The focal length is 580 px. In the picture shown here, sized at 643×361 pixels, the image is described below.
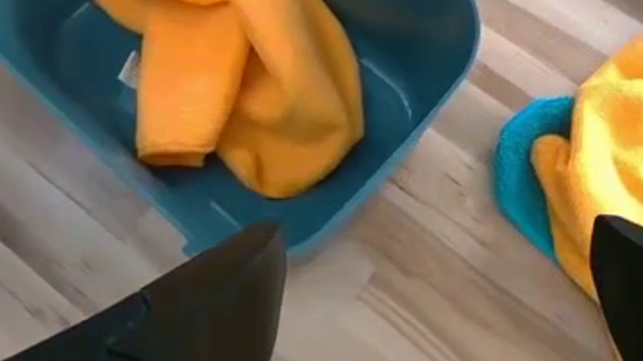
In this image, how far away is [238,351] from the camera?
0.09m

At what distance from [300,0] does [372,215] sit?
145 millimetres

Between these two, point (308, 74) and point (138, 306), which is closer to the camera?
point (138, 306)

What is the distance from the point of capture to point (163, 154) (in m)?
0.36

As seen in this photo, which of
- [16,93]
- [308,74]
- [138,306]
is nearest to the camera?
[138,306]

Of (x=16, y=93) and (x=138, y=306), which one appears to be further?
(x=16, y=93)

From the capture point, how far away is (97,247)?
15.24 inches

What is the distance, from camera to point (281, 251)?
0.350 ft

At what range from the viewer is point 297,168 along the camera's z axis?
0.37 metres

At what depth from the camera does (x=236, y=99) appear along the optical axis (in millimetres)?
370

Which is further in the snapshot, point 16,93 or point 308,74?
point 16,93

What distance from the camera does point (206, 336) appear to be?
75 mm

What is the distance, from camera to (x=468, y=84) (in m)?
0.40

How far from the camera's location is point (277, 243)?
0.10 meters

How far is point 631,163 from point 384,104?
16.2cm

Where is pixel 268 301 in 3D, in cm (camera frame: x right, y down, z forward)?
(-0.8, 2.0, 9.9)

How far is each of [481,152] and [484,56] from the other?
0.07m

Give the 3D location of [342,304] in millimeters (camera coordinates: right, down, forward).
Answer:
(14, 76, 362)

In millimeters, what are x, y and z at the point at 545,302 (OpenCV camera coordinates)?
(139, 76, 350)

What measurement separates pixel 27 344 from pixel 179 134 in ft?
0.51

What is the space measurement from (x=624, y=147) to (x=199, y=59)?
0.882 ft

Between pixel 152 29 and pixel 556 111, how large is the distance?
266mm

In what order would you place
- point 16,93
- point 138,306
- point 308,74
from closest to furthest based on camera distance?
1. point 138,306
2. point 308,74
3. point 16,93
